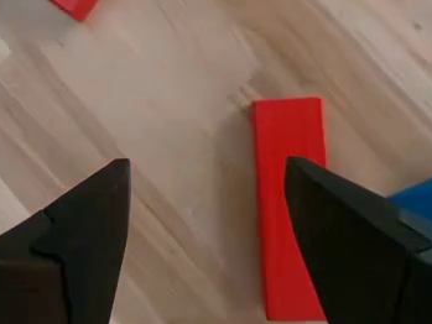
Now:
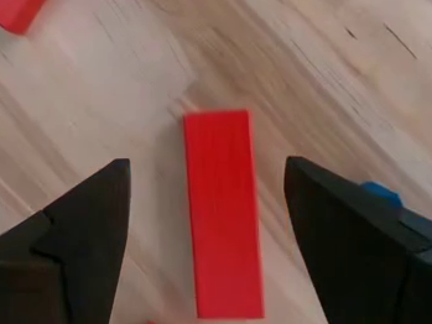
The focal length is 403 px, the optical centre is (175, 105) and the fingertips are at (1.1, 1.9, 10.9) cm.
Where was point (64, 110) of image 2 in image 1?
[122, 98]
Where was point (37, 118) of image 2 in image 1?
[92, 106]
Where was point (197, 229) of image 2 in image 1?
[265, 225]
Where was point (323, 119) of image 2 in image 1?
[392, 110]
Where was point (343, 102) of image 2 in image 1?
[412, 93]
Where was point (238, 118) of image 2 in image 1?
[309, 106]
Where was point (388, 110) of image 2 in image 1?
out of view
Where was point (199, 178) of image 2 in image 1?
[271, 166]
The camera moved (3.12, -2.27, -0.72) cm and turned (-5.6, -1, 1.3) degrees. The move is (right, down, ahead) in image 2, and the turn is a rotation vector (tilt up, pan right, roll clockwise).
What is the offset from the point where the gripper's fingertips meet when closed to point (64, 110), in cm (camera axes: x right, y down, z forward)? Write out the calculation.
In image 1: (122, 98)
Lens distortion: small
Without the rotation = (122, 98) rotated by (5.6, 1, -1.3) degrees = (128, 60)
Disparity in x = 128 - 64 = 64 px
Pixels from centre = 128 - 175 = -47 px
Depth = (focal length × move right - pixels from centre × move ahead) / disparity = (403 × 3.12 - (-47) × (-0.72)) / 64 = (1257.36 - 33.84) / 64 = 1223.52 / 64 = 19.1 cm
Right of the camera = (x - centre x) × depth / focal length = (64 - 175) × 19.1 / 403 = -5.3 cm
Down from the camera = (y - centre y) × depth / focal length = (110 - 105) × 19.1 / 403 = 0.2 cm
Offset = (right, down, depth) - fingertips = (-5.3, 0.2, 19.1) - (1.1, 1.9, 10.9) = (-6.4, -1.7, 8.2) cm
If I closed now, would that point be between the fingertips? no
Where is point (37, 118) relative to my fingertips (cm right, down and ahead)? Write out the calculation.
In image 1: (92, 106)
Lens distortion: small
Without the rotation = (92, 106) rotated by (5.6, 1, -1.3) degrees = (99, 68)
Disparity in x = 99 - 37 = 62 px
Pixels from centre = 99 - 175 = -76 px
Depth = (focal length × move right - pixels from centre × move ahead) / disparity = (403 × 3.12 - (-76) × (-0.72)) / 62 = (1257.36 - 54.72) / 62 = 1202.64 / 62 = 19.4 cm
Right of the camera = (x - centre x) × depth / focal length = (37 - 175) × 19.4 / 403 = -6.6 cm
Down from the camera = (y - centre y) × depth / focal length = (118 - 105) × 19.4 / 403 = 0.6 cm
Offset = (right, down, depth) - fingertips = (-6.6, 0.6, 19.4) - (1.1, 1.9, 10.9) = (-7.7, -1.3, 8.5) cm
If I closed now, would that point be between the fingertips? no
